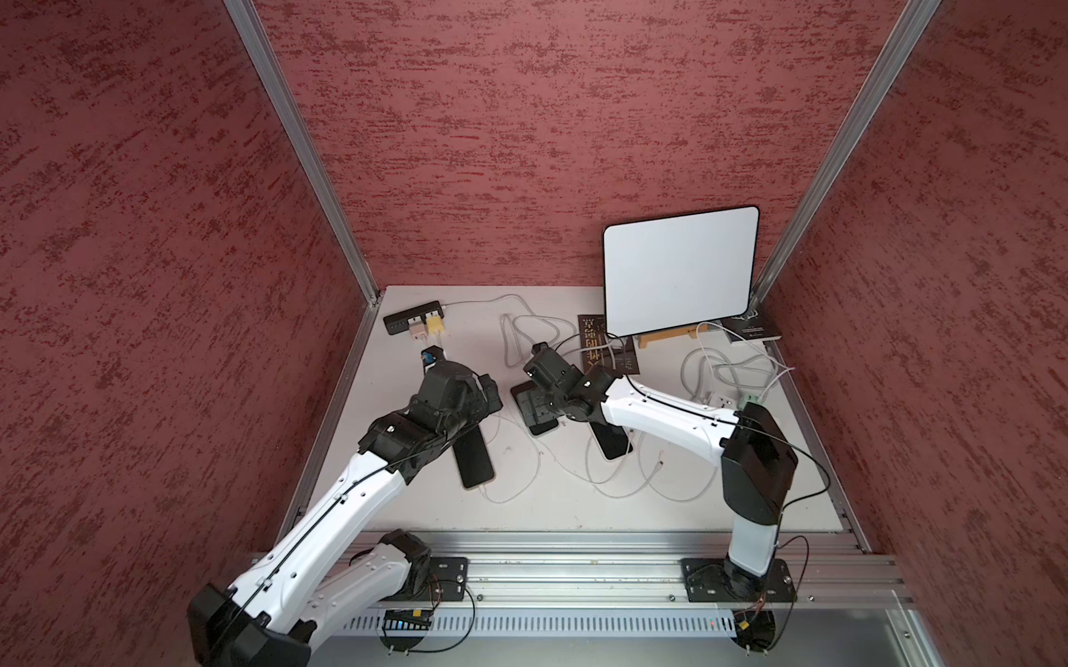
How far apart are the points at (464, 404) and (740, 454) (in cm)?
37.1
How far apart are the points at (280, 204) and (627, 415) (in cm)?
81.7
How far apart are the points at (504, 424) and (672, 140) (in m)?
0.760
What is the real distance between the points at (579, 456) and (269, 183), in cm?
86.6
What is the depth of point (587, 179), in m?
0.979
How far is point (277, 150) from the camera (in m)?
0.835
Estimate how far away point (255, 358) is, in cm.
77.3
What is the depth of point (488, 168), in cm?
95.5
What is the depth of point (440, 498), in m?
0.843
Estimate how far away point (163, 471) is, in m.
0.590
